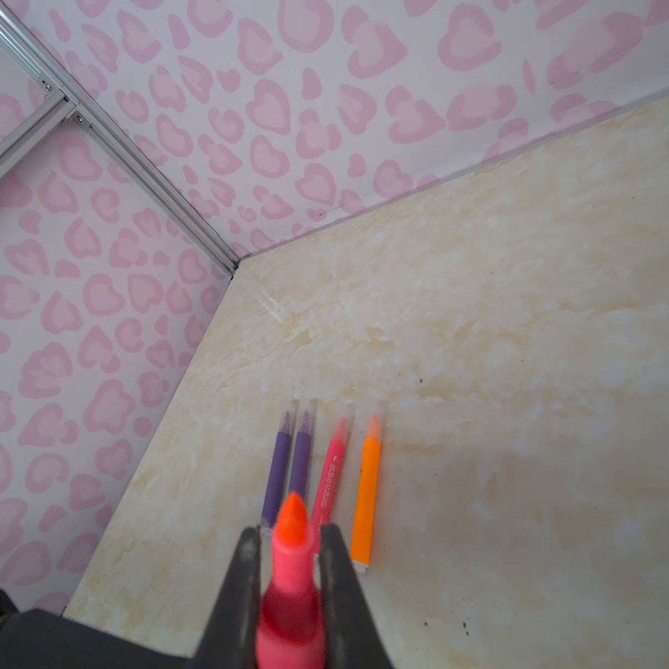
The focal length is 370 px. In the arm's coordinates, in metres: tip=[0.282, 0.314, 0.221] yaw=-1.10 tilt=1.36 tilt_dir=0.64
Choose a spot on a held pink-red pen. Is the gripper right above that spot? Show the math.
Held pink-red pen: pixel (289, 607)
Spot straight below the gripper: (282, 550)
Offset right in the image: about 0.015 m
Offset up in the image: about -0.017 m
Image right, in the arm's axes = (cos(yaw), sin(yaw)) = (cos(-1.10), sin(-1.10)) = (0.454, -0.891)
Image up, in the arm's axes = (-sin(yaw), cos(yaw)) = (0.891, 0.454)
Move = offset right * image right + offset up * image up = 0.015 * (0.454, -0.891) + (-0.017) * (0.891, 0.454) = (-0.008, -0.021) m
Target = tip + move = (0.282, 0.314) + (-0.008, -0.021) = (0.274, 0.293) m
Length of the move = sqrt((-0.008)^2 + (-0.021)^2) = 0.022 m
Lined up (within 0.02 m)? 0.022 >= 0.02, so no
